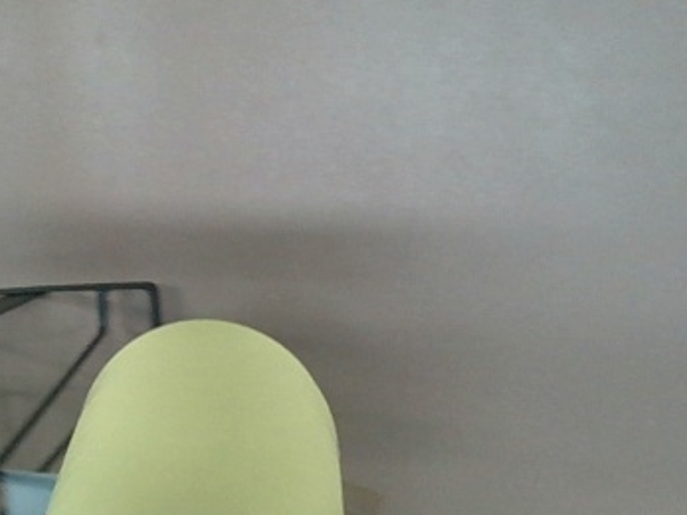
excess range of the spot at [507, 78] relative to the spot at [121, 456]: 0.222 meters
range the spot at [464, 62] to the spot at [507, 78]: 0.021 meters
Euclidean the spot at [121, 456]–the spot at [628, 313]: 0.292 meters
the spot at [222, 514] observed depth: 0.123 meters
